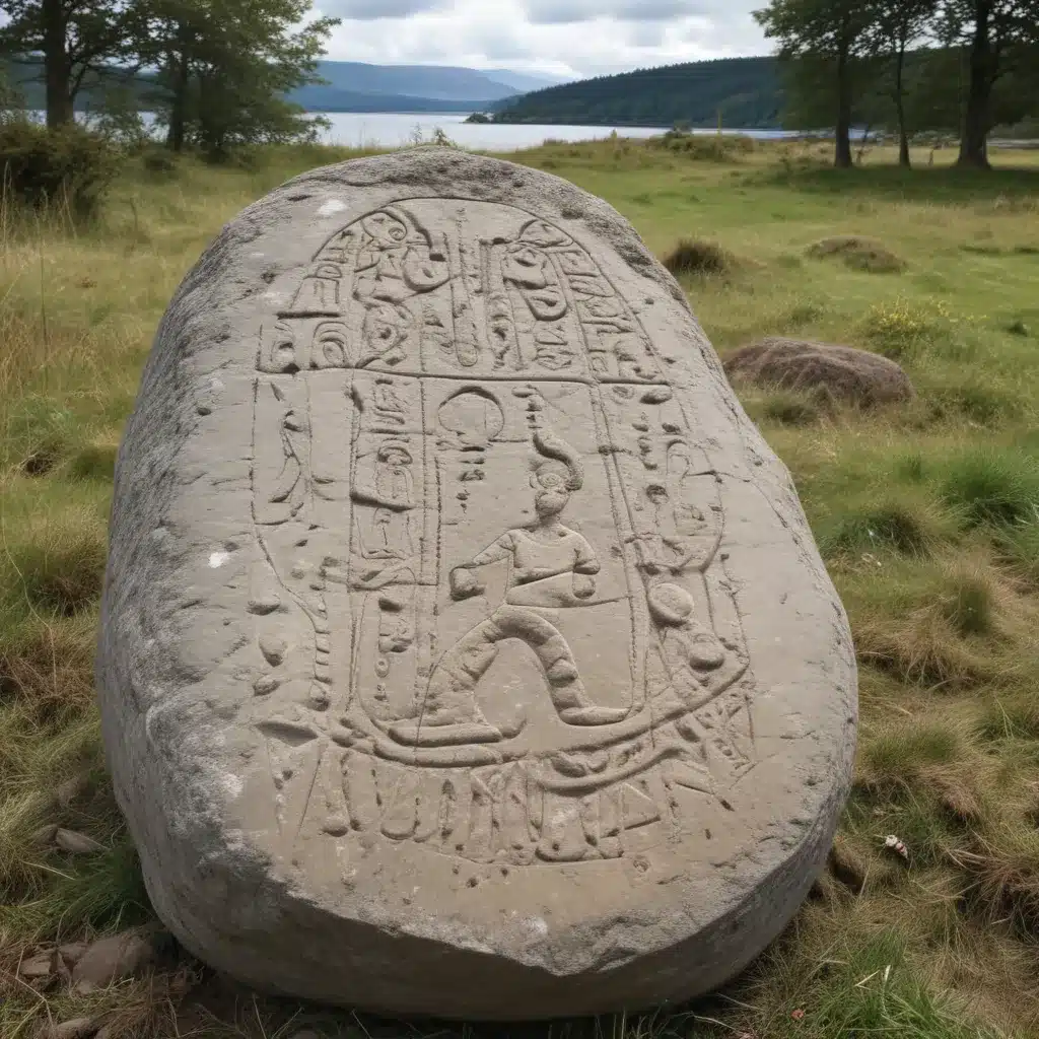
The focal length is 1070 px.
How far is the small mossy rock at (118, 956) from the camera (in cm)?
228.1
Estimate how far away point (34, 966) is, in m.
2.297
